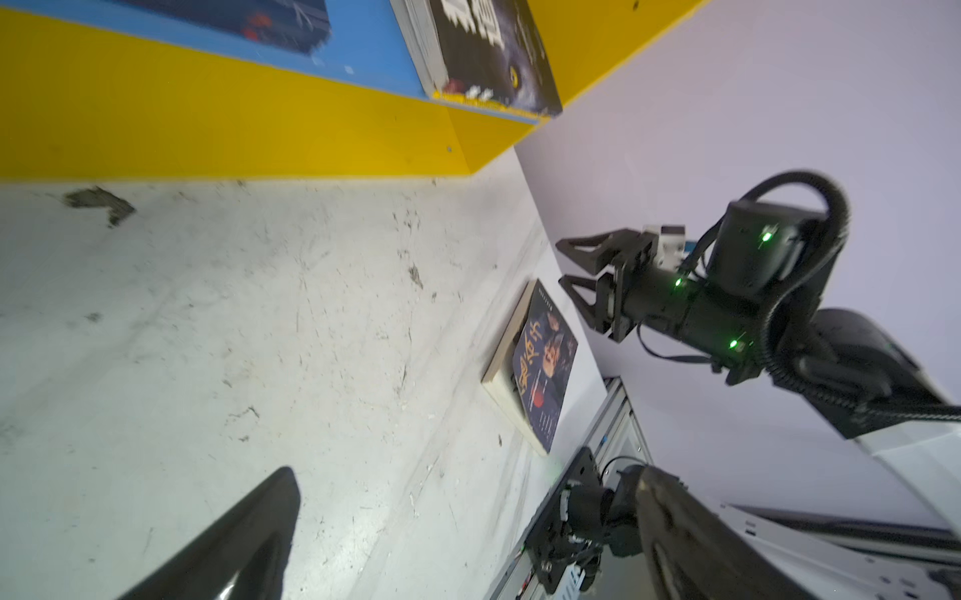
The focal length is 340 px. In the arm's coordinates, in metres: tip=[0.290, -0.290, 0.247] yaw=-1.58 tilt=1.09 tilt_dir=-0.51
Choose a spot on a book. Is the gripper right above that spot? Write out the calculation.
Book: at (475, 46)
Where the gripper would land: (254, 473)
Error right in the image ≈ 0.055 m
Error up in the image ≈ 0.309 m
Image right, in the arm's axes = (cos(yaw), sin(yaw)) = (cos(-1.58), sin(-1.58)) = (-0.009, -1.000)
Image up, in the arm's axes = (-sin(yaw), cos(yaw)) = (1.000, -0.009)
Move = error right × image right + error up × image up = 0.055 × (-0.009, -1.000) + 0.309 × (1.000, -0.009) = (0.309, -0.058) m
New position = tip + move = (0.290, -0.290) + (0.309, -0.058) = (0.599, -0.348) m
Distance to move = √(0.309² + (-0.058)²) = 0.314 m
Lined up (within 0.02 m)? 0.314 ≥ 0.02, so no
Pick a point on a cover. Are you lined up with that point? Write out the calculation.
Cover: at (545, 351)
Where the gripper would land: (254, 473)
Error right in the image ≈ 0.358 m
Error up in the image ≈ 0.149 m
Image right, in the arm's axes = (cos(yaw), sin(yaw)) = (cos(-1.58), sin(-1.58)) = (-0.009, -1.000)
Image up, in the arm's axes = (-sin(yaw), cos(yaw)) = (1.000, -0.009)
Move = error right × image right + error up × image up = 0.358 × (-0.009, -1.000) + 0.149 × (1.000, -0.009) = (0.146, -0.359) m
New position = tip + move = (0.290, -0.290) + (0.146, -0.359) = (0.436, -0.649) m
Distance to move = √(0.146² + (-0.359)²) = 0.388 m
Lined up (within 0.02 m)? 0.388 ≥ 0.02, so no
